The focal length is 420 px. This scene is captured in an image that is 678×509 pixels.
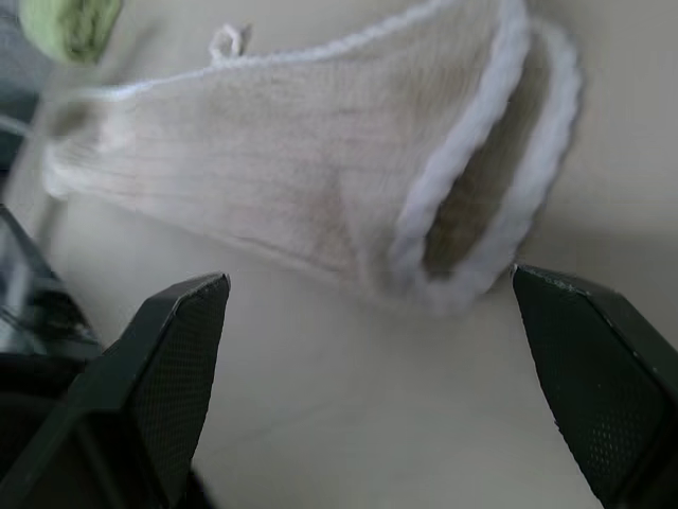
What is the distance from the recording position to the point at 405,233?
124mm

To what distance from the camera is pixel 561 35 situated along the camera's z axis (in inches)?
4.53

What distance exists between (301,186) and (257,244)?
3.3 cm

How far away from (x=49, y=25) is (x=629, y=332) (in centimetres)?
63.2

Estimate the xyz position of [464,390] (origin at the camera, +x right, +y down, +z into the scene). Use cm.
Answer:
(3.6, 3.7, 11.4)

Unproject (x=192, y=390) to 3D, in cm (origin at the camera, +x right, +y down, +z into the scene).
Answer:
(-2.5, 2.4, 7.4)

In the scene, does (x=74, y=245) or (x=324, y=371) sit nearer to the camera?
(x=324, y=371)

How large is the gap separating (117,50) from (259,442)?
18.15 inches

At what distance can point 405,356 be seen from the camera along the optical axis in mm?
128

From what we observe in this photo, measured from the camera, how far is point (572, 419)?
0.247ft

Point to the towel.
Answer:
(317, 180)

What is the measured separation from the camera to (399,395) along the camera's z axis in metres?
0.129

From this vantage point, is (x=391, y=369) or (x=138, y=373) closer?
(x=138, y=373)

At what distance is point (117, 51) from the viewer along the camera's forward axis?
450 millimetres

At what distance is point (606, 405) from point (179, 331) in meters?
0.070

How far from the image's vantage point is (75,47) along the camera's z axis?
0.475 m

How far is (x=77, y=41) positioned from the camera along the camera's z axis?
0.475 meters

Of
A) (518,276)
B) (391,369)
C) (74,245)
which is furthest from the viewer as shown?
(74,245)
